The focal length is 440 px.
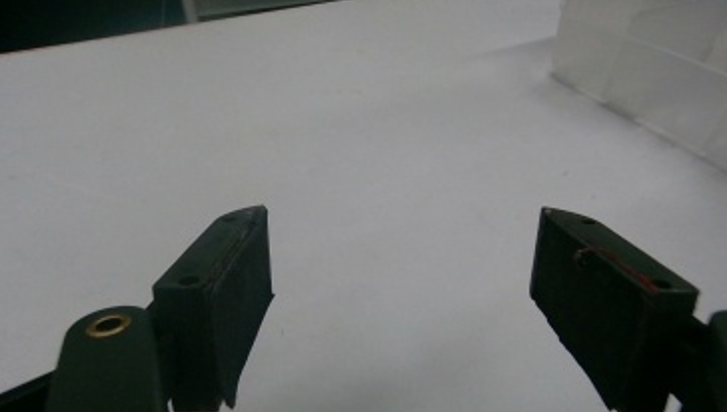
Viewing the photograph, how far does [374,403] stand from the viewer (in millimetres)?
158

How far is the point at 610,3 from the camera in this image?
0.290 m

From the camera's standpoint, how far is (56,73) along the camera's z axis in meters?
0.336

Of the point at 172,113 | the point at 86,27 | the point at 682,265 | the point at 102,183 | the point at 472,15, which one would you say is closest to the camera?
the point at 682,265

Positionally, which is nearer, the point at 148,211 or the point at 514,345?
the point at 514,345

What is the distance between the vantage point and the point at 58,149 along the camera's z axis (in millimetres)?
266

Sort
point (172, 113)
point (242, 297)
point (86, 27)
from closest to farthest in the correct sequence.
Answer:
point (242, 297) → point (172, 113) → point (86, 27)

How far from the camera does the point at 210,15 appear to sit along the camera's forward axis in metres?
1.544

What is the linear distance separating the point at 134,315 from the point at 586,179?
25.6cm

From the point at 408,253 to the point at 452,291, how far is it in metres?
0.029

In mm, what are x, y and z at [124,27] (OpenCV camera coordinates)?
(-819, -613, 1483)

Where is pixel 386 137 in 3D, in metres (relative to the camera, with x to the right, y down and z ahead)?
(0.015, -0.044, 0.282)

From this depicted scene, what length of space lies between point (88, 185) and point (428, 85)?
9.36 inches

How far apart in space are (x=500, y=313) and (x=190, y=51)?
12.86 inches

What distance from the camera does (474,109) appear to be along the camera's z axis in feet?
1.018

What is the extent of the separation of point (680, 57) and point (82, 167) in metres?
0.361

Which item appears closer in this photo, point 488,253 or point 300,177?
point 488,253

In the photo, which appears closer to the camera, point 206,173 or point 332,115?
point 206,173

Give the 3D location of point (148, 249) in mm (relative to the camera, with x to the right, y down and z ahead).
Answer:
(-104, 21, 209)

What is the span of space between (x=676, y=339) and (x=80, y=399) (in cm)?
8.0

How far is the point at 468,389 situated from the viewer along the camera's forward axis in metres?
0.163

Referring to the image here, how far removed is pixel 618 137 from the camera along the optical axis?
0.288m

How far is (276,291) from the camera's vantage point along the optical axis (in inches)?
7.63
